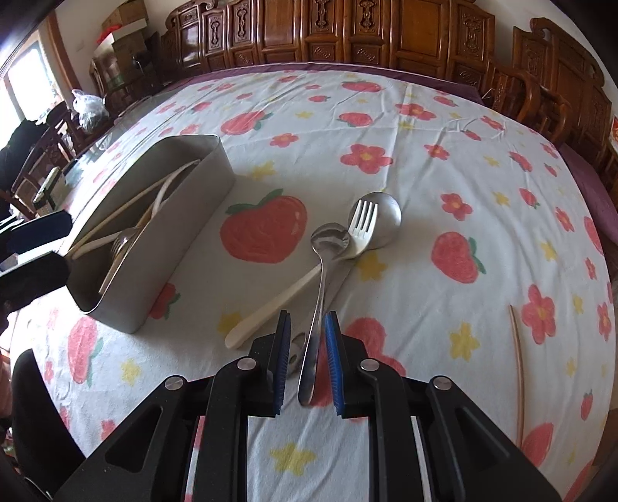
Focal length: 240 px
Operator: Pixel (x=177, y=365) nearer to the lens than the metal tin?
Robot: Yep
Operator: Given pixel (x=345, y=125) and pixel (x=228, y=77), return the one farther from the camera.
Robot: Pixel (x=228, y=77)
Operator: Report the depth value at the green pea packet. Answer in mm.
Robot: Not in frame
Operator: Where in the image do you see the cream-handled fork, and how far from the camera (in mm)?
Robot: (x=270, y=305), 162mm
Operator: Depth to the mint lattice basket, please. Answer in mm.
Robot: Not visible
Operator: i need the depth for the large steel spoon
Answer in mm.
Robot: Roughly 174mm
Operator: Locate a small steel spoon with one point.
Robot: (x=326, y=262)
